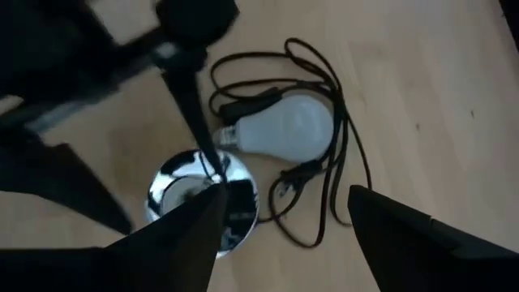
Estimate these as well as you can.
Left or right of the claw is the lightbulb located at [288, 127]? right
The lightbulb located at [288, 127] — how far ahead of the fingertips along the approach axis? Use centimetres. 14.8cm
